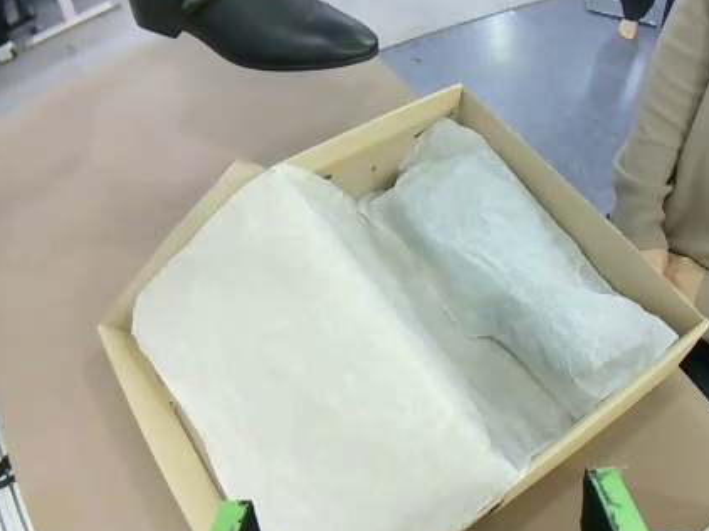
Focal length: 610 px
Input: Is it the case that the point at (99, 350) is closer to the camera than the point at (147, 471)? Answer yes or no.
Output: No.
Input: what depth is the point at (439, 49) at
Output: Approx. 201 cm.
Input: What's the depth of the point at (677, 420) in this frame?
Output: Approx. 47 cm.
